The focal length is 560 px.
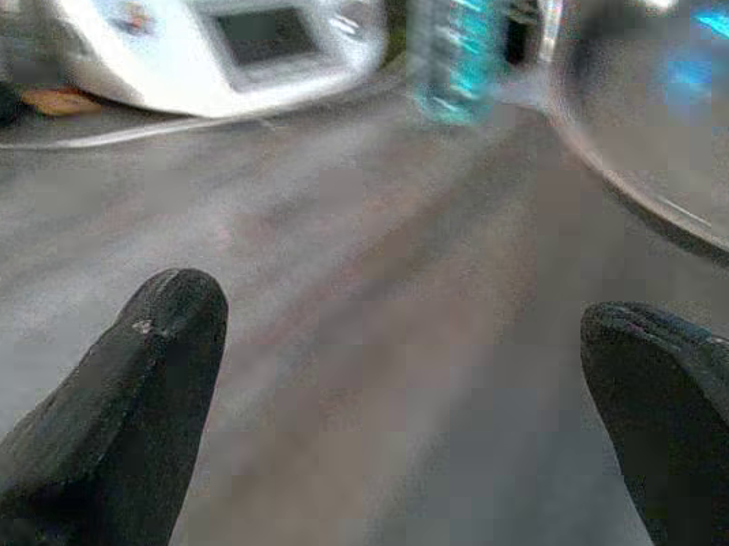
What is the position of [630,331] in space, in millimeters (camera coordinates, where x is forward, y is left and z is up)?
(86, -41, -9)

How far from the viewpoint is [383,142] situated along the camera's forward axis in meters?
0.45

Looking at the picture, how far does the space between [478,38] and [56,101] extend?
1.201 ft

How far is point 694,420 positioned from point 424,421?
0.14 metres

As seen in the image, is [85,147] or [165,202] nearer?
[165,202]

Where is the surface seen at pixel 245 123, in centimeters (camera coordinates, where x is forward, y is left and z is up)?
(46.8, 10.0, 12.6)

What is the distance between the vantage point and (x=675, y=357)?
75 millimetres

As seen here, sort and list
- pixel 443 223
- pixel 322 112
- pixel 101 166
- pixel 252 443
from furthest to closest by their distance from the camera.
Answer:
pixel 322 112 → pixel 101 166 → pixel 443 223 → pixel 252 443

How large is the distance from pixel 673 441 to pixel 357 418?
0.14 meters

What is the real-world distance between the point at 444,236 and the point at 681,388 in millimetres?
254

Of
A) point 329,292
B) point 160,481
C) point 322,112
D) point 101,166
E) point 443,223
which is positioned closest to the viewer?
point 160,481

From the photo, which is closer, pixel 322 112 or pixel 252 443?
pixel 252 443

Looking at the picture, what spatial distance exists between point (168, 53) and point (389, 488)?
1.221 ft

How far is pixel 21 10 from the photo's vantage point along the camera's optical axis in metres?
0.46

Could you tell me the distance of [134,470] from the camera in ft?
0.21

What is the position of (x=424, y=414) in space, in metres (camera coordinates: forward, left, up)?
(0.211, -0.023, -0.054)

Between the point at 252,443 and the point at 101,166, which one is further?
the point at 101,166

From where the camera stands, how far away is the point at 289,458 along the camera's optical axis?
19.3 cm

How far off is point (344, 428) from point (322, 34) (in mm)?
411

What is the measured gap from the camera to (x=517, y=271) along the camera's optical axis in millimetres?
294

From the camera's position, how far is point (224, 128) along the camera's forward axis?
0.46 m

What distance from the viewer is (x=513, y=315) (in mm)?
263

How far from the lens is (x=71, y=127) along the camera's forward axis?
456mm
